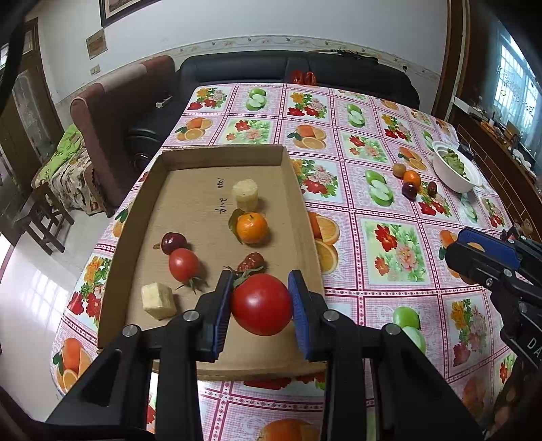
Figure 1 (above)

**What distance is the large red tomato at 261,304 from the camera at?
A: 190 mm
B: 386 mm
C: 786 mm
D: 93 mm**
D

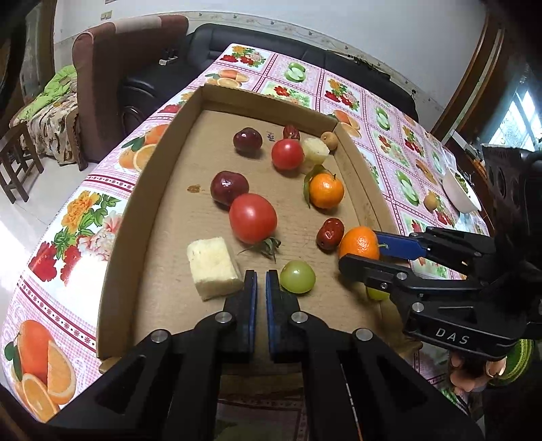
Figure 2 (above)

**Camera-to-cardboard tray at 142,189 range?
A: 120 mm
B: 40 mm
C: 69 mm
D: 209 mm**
A

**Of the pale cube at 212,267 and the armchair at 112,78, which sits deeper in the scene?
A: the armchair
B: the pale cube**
A

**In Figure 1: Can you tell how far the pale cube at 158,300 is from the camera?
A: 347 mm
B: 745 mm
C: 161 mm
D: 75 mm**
C

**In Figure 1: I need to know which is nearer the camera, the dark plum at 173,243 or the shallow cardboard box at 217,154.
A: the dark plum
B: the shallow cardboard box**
A

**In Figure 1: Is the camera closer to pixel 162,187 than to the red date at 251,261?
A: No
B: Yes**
A

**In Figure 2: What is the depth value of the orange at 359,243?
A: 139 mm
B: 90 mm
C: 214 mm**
A

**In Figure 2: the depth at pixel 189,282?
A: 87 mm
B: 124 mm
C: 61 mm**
B

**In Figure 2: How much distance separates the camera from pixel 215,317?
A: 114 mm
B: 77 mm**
B

